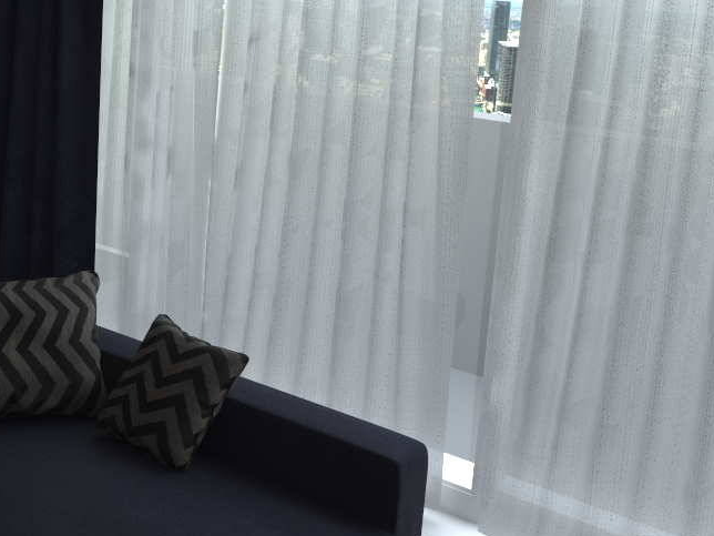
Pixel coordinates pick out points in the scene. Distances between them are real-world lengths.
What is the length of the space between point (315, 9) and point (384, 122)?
483 mm

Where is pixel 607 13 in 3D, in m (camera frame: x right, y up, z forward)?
(0.75, 0.76, 2.88)

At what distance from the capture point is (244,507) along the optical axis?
285 centimetres

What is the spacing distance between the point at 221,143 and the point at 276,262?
51cm

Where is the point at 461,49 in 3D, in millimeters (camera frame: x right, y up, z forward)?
(351, 725, 3213)

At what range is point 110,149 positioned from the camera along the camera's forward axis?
4.13 meters

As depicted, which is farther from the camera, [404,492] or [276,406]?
[276,406]

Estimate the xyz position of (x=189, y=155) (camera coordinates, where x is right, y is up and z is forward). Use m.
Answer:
(-0.68, 0.45, 3.95)

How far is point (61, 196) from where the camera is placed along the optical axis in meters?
4.23

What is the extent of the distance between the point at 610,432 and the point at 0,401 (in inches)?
74.3

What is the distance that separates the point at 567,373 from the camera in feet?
10.3

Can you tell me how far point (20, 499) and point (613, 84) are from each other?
204 cm

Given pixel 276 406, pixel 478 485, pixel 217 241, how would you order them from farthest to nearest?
pixel 217 241 → pixel 478 485 → pixel 276 406

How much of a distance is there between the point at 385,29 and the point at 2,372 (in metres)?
1.70

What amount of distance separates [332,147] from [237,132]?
0.47 metres

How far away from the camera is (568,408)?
316cm

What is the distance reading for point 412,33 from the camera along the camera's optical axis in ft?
10.9

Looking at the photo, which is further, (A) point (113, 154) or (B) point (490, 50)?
(A) point (113, 154)

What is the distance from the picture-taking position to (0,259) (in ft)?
14.7

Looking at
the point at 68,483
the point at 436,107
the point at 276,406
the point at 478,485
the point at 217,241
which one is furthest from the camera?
the point at 217,241

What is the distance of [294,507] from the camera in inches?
114

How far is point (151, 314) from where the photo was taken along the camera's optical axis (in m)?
4.16

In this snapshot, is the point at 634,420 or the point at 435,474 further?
the point at 435,474
